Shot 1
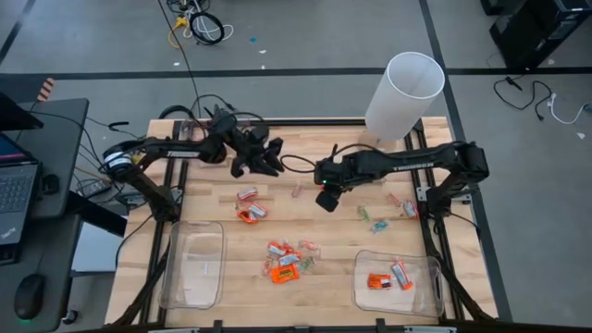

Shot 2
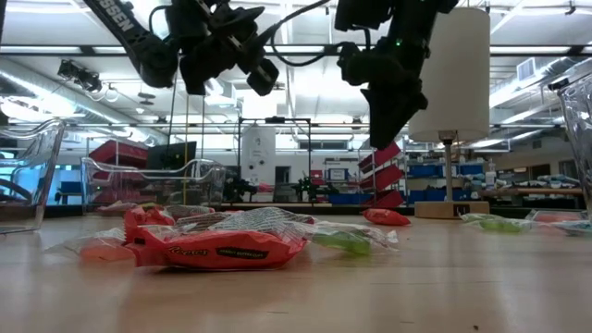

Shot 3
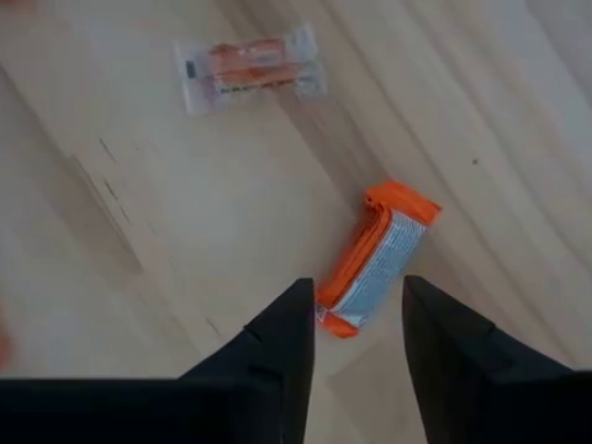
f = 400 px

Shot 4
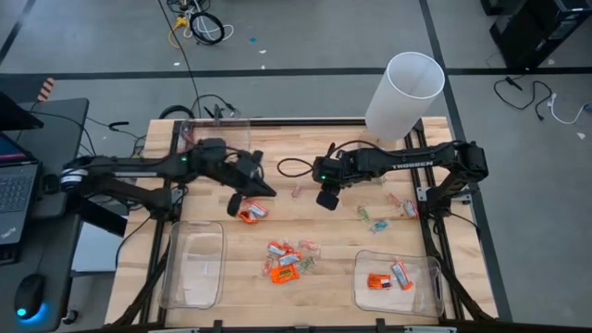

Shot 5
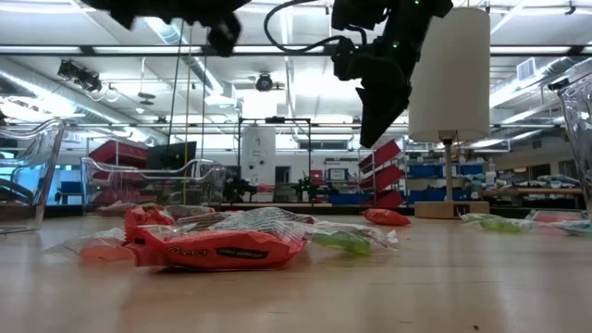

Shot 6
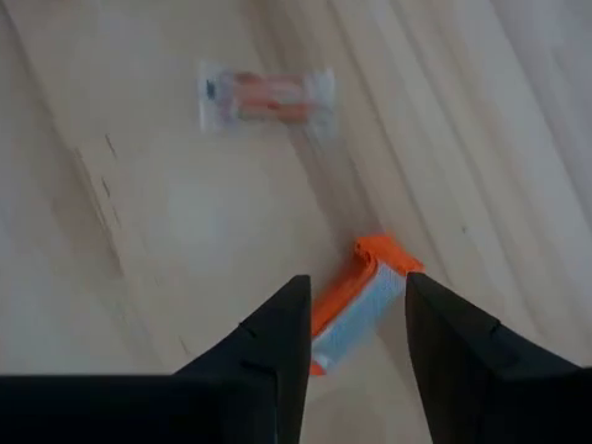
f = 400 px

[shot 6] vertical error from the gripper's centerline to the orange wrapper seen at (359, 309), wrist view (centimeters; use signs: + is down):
6.0
